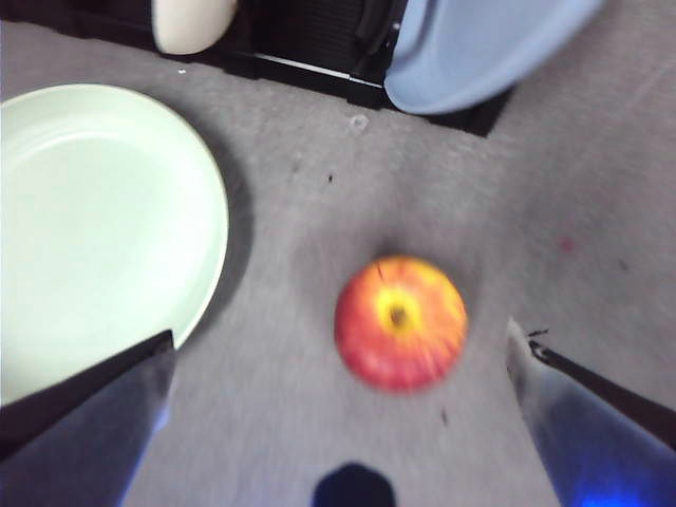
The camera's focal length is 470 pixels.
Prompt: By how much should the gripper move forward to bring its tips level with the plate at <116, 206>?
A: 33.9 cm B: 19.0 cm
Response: B: 19.0 cm

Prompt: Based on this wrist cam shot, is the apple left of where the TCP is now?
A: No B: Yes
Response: A: No

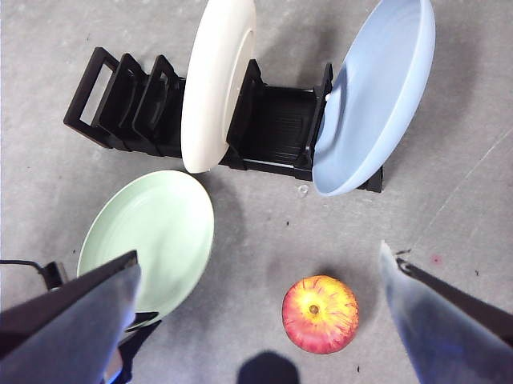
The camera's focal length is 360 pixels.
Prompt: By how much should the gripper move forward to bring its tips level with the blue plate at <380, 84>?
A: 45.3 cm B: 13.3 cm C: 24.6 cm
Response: C: 24.6 cm

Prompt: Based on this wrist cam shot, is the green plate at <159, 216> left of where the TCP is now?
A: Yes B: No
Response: A: Yes

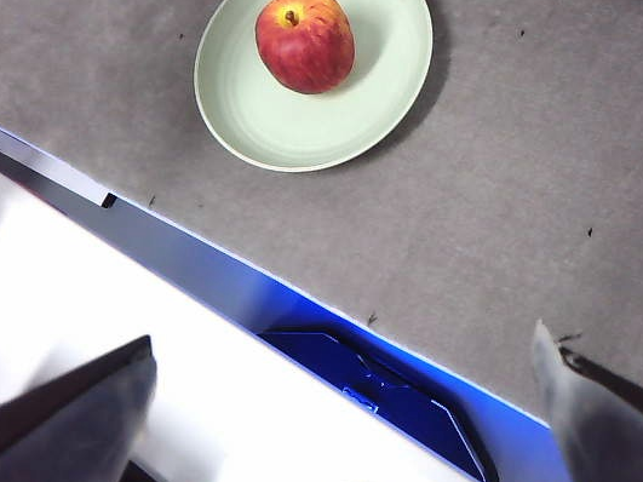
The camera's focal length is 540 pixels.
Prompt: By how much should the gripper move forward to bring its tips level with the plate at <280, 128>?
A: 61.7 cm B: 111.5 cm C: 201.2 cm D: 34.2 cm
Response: D: 34.2 cm

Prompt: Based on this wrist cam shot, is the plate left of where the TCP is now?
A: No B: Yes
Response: B: Yes

